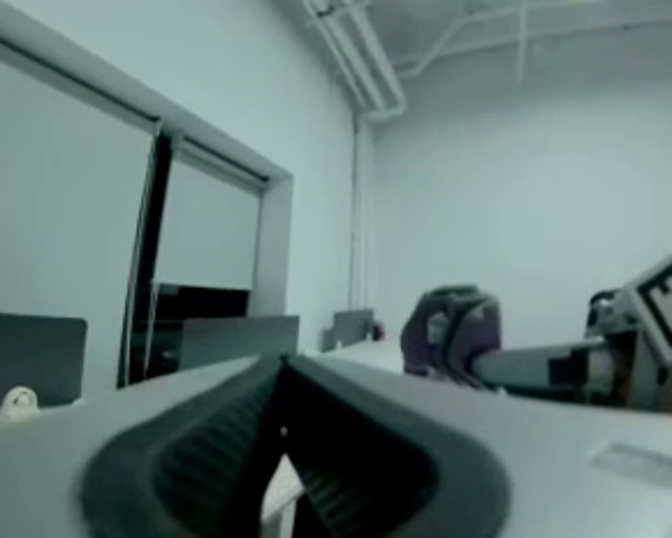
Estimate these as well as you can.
range to the spot at pixel (x=304, y=19) (m): 2.15
range to the spot at pixel (x=256, y=131) (m): 1.64
range to the spot at pixel (x=42, y=233) (m): 0.85
range to the spot at pixel (x=151, y=221) (m): 1.30
range to the spot at pixel (x=70, y=42) (m): 0.72
range to the spot at pixel (x=378, y=349) (m): 2.51
